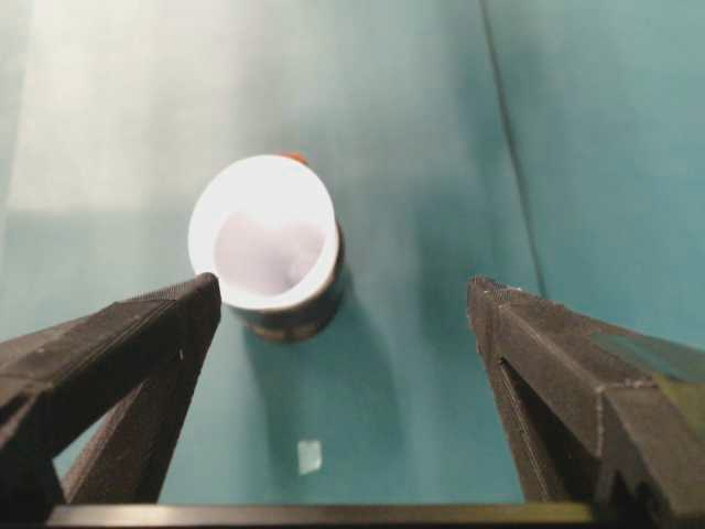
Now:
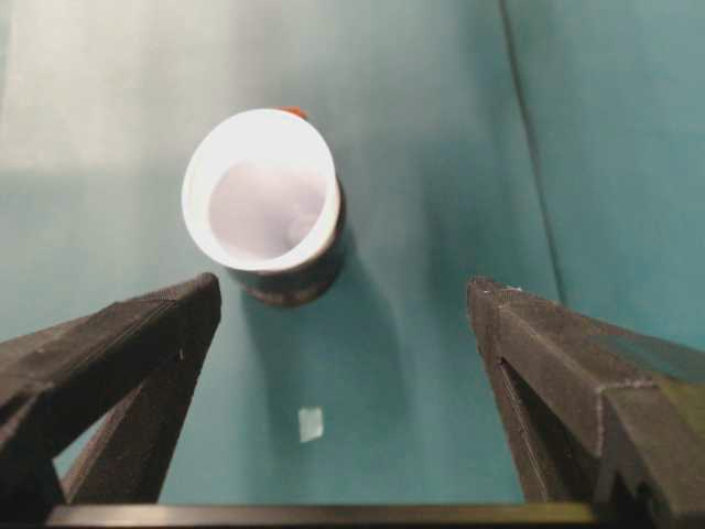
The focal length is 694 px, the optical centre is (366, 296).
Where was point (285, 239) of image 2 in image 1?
[287, 278]
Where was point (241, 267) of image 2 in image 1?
[243, 305]
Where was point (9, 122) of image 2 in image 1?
[23, 166]
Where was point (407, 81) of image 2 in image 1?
[402, 128]
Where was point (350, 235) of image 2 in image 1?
[348, 274]
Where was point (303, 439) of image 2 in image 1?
[302, 471]
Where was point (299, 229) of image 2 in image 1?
[299, 269]
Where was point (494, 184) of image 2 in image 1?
[485, 226]
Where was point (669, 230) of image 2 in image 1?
[653, 270]
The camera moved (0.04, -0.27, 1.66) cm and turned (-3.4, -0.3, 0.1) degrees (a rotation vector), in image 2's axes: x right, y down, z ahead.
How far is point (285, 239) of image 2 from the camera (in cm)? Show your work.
Same point in image 1: (287, 278)
Lens distortion: small
Corrected for the turn = (287, 278) rotated by (3.4, 0.3, -0.1) degrees = (290, 237)
Disparity in x = 290 − 285 = 5 px, too small to triangulate
Depth ≈ 39.2 cm
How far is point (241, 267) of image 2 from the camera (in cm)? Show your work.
Same point in image 1: (243, 305)
Lens distortion: small
Corrected for the turn = (243, 305) rotated by (3.4, 0.3, -0.1) degrees = (247, 264)
Disparity in x = 247 − 241 = 6 px, too small to triangulate
Depth ≈ 32.3 cm
